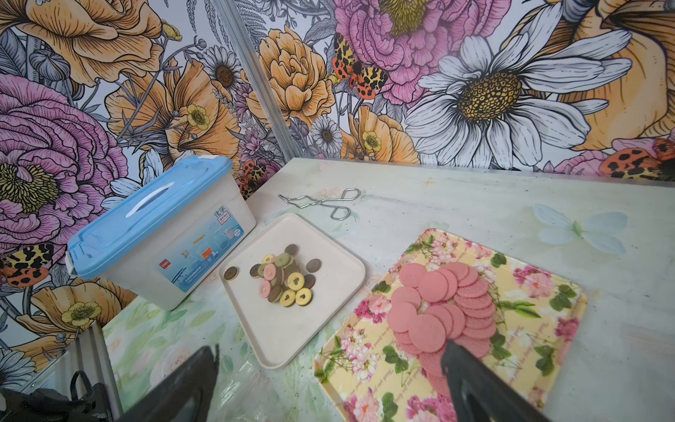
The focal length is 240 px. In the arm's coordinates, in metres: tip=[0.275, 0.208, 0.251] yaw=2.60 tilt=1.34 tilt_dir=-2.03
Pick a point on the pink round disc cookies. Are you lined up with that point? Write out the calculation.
Pink round disc cookies: at (438, 309)
Where the gripper would land if lowered vertically: below the picture
Error right in the picture ≈ 0.070 m
Error up in the picture ≈ 0.128 m
Picture right, in the arm's axes = (cos(yaw), sin(yaw)) = (cos(2.60), sin(2.60)) = (-0.857, 0.516)
Picture up, in the arm's axes = (-sin(yaw), cos(yaw)) = (-0.516, -0.857)
Move = error right × picture right + error up × picture up = 0.070 × (-0.857, 0.516) + 0.128 × (-0.516, -0.857) = (-0.126, -0.074) m
Target = tip + move = (0.275, 0.208) + (-0.126, -0.074) = (0.149, 0.134) m
Length of the move = √((-0.126)² + (-0.074)²) = 0.146 m
Lined up (within 0.02 m)? 0.146 ≥ 0.02, so no
